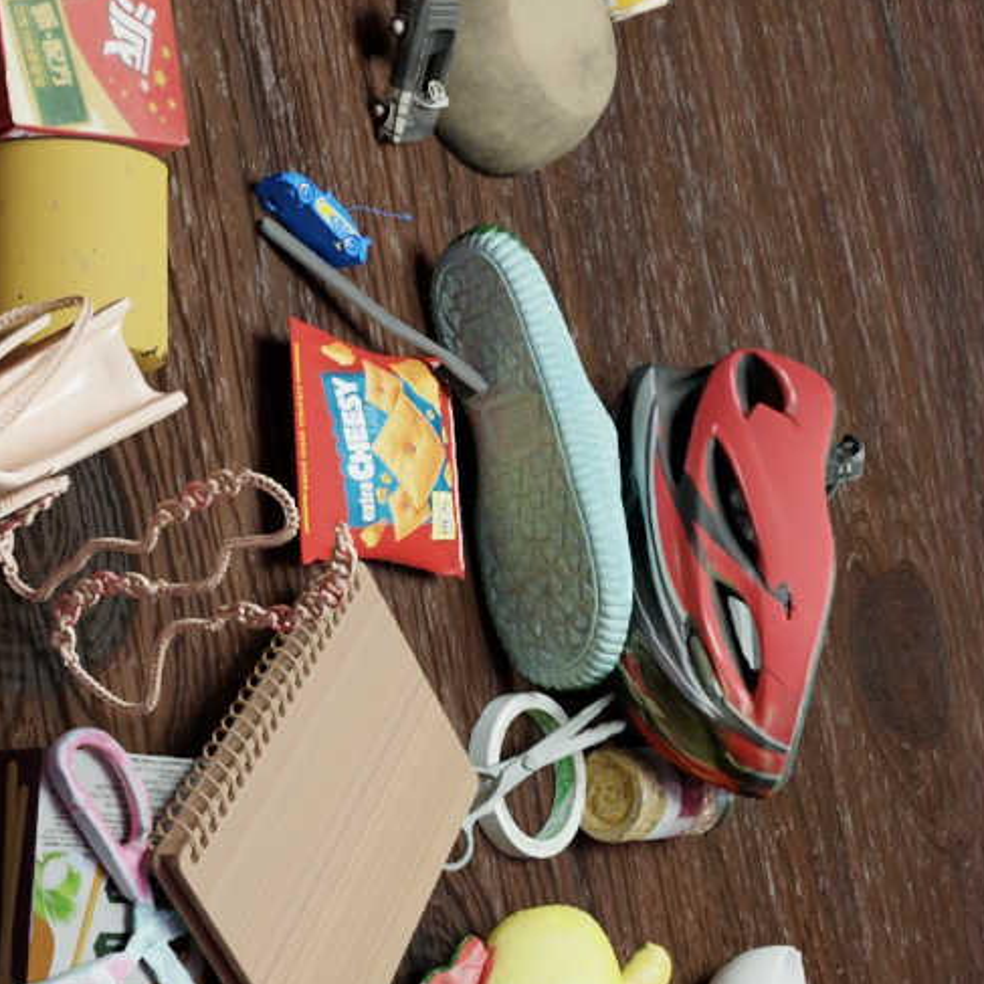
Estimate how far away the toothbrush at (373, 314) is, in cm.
104.3
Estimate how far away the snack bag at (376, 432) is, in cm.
102.2
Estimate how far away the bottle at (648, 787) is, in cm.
114.3
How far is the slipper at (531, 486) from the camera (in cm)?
108.7
